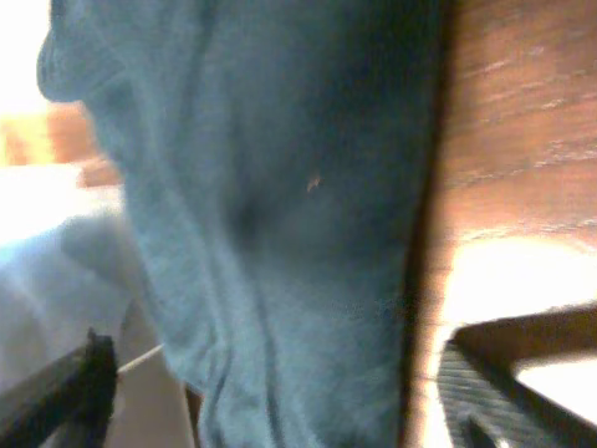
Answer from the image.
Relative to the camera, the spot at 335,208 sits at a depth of 9.4 cm.
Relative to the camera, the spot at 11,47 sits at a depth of 39.0 cm.
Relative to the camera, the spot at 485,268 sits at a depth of 8.2 cm.
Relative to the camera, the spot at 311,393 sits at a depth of 11.9 cm.
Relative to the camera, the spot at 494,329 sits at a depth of 8.5 cm.
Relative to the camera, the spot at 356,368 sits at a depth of 10.9 cm.
